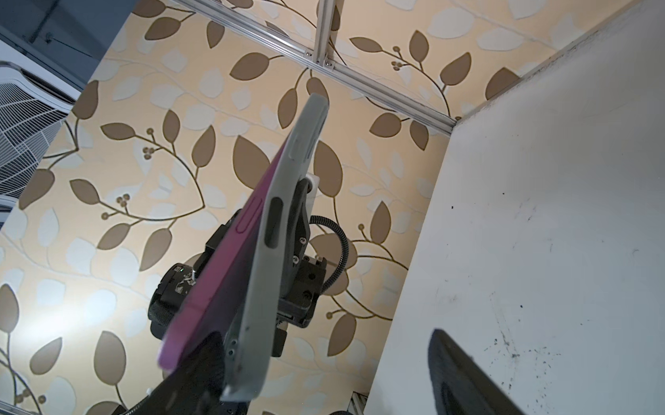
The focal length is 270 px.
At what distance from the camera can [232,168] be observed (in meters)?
0.710

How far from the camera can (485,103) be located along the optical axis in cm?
62.5

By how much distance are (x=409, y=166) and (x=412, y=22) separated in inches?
13.89

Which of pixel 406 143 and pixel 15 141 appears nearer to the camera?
pixel 406 143

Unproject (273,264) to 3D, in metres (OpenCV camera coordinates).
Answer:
(-0.021, 0.019, 0.097)

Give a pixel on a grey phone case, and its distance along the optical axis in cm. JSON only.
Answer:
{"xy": [265, 291], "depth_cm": 9.1}

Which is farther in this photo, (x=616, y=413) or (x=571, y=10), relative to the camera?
(x=571, y=10)

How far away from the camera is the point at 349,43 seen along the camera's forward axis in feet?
2.162

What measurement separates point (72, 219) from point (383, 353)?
810 millimetres

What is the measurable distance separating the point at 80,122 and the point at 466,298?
957 mm

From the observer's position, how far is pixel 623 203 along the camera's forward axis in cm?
27.5

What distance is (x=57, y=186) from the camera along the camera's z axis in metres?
0.643

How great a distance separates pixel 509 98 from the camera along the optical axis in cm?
53.3

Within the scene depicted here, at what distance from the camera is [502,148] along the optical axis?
1.626 feet

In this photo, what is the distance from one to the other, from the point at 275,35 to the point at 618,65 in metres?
0.714

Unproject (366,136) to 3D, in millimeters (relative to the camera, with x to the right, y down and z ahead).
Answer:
(101, -195, 773)

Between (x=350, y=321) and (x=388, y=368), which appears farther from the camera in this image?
(x=350, y=321)

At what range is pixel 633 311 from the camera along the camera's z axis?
0.786 ft
